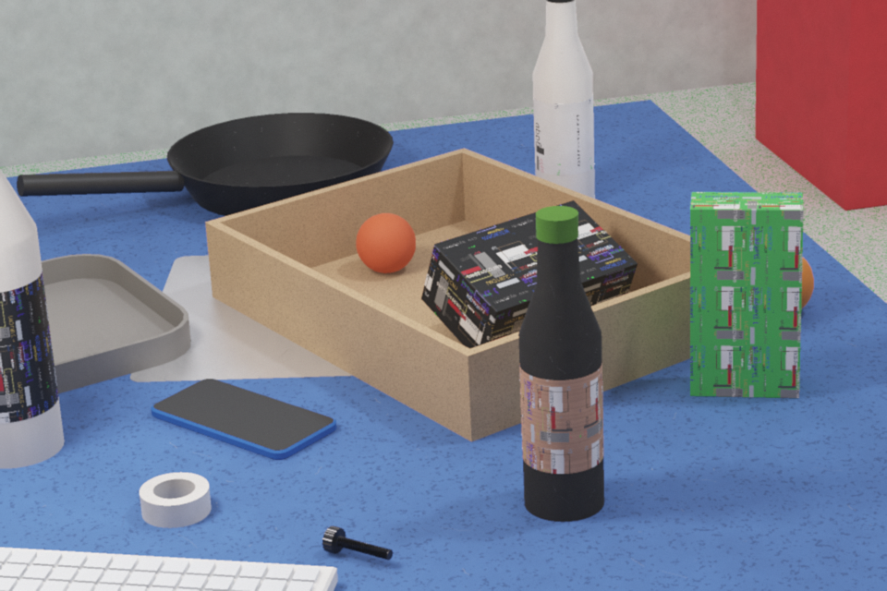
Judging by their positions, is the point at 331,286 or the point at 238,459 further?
the point at 331,286

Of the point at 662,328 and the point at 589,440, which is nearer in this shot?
the point at 589,440

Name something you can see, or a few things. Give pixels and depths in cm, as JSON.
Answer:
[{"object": "phone", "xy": [244, 418], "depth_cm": 170.6}, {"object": "ball", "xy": [385, 243], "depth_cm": 196.0}]

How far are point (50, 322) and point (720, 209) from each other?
0.64 metres

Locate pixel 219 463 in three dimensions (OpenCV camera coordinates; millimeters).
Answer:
(-176, 132, 1654)

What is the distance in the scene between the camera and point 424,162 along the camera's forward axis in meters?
2.06

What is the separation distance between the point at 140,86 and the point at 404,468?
3596 millimetres

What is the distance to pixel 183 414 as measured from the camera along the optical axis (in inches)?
67.68

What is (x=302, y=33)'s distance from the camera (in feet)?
16.86

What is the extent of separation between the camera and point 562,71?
2.08 metres

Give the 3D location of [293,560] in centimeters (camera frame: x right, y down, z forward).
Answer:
(-10.8, 19.0, 150.8)

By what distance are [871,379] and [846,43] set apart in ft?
9.19

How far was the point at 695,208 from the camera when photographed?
5.452ft

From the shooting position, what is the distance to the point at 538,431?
1.52 m

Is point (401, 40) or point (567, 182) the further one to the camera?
point (401, 40)

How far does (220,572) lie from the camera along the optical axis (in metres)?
1.46

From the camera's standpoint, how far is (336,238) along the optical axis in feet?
6.64

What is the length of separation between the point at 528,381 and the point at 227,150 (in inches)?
34.42
